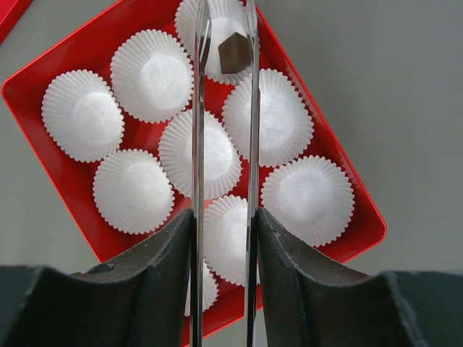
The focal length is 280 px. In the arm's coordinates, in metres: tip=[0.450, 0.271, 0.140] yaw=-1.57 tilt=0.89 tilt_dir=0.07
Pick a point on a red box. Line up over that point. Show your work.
Red box: at (44, 79)
Spot straight below the gripper: (235, 201)
Error right in the picture ≈ -0.159 m
Error up in the picture ≈ 0.100 m
Picture right, in the arm's axes = (cos(yaw), sin(yaw)) = (cos(-1.57), sin(-1.57)) = (0.001, -1.000)
Picture up, in the arm's axes = (-sin(yaw), cos(yaw)) = (1.000, 0.001)
Move = error right · picture right + error up · picture up = -0.159 · (0.001, -1.000) + 0.100 · (1.000, 0.001) = (0.100, 0.159) m
Target = tip + move = (0.450, 0.271) + (0.100, 0.159) = (0.550, 0.430) m
Distance to move = √(0.100² + 0.159²) = 0.188 m
Already lined up (within 0.02 m)? 0.188 ≥ 0.02, so no
